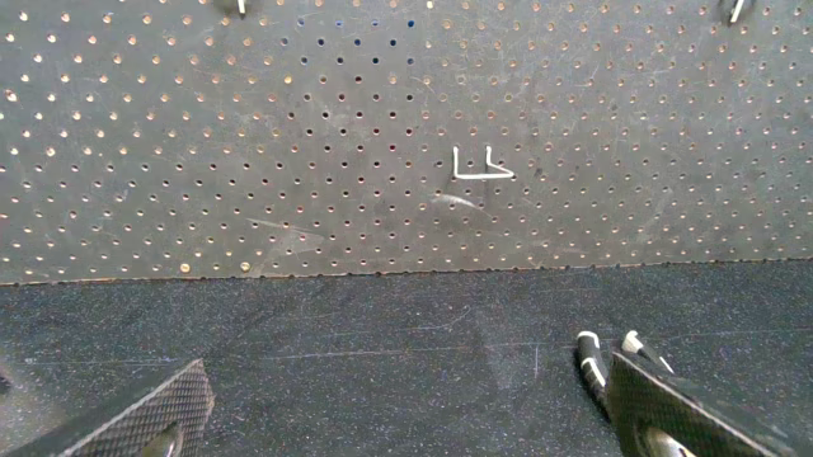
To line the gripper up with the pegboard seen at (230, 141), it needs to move 145 millimeters left.
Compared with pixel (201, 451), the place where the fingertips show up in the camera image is higher.
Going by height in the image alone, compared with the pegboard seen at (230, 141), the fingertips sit lower.
